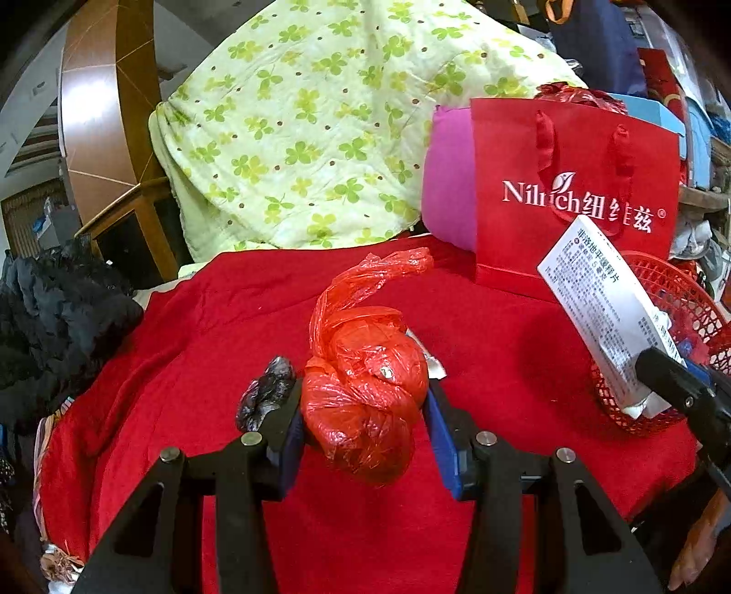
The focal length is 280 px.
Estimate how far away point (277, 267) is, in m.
0.69
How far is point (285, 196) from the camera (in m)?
0.88
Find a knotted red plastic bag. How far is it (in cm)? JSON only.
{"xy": [365, 389], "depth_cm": 10.3}
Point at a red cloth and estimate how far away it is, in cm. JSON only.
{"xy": [494, 347], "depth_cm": 37.0}
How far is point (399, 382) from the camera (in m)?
0.11
